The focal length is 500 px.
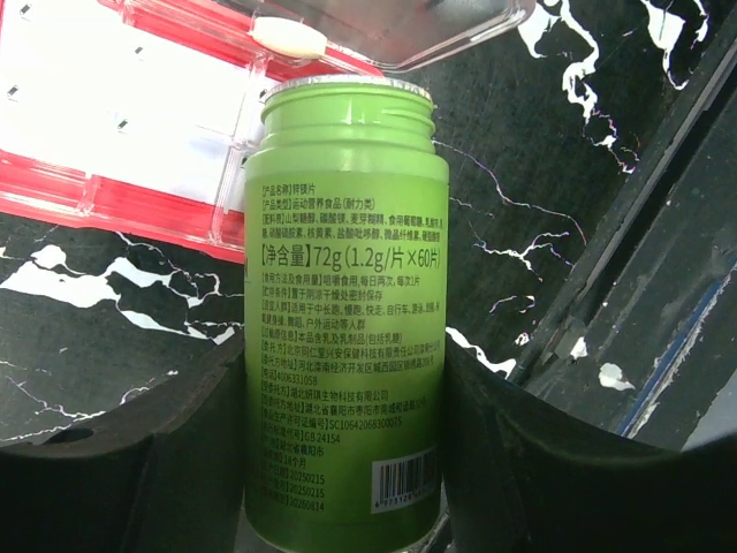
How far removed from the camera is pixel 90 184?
140mm

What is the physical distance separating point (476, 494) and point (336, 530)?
0.03m

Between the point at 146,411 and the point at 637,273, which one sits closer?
the point at 146,411

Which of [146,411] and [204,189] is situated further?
[204,189]

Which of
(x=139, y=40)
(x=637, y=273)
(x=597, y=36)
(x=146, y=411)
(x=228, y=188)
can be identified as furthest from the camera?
(x=637, y=273)

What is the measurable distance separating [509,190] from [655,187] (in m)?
0.08

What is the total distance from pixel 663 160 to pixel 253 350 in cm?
20.2

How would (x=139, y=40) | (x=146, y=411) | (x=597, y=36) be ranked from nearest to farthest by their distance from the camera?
(x=146, y=411)
(x=139, y=40)
(x=597, y=36)

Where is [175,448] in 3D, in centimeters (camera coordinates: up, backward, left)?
(-2.7, -7.6, 3.0)

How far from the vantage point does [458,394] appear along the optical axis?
106mm

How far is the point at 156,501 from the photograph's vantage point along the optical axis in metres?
0.07

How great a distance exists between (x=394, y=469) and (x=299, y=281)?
0.144 feet

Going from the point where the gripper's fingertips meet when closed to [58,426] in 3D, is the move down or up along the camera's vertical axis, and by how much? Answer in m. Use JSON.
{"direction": "down", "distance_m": 0.032}

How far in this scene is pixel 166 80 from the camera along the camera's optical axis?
0.449 ft

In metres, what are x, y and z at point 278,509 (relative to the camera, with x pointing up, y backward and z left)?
(-0.050, -0.105, 0.019)

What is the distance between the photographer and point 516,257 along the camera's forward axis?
208 mm

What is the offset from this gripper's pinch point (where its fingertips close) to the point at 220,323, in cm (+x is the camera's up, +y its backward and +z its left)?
(0.3, -2.2, 4.4)

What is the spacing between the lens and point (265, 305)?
4.18 inches

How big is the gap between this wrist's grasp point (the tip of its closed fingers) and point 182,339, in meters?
0.06

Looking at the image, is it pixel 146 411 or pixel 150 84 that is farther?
pixel 150 84

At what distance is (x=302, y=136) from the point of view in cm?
10.2

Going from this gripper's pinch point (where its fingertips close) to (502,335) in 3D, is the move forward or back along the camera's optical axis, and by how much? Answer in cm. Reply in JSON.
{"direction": "forward", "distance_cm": 7.1}

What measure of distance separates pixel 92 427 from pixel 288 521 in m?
0.05

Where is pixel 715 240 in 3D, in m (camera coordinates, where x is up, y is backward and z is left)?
(0.018, -0.250, -0.172)

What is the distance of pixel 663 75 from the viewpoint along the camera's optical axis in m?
0.20

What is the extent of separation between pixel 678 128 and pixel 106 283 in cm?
23.6

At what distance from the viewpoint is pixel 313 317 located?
0.10 m
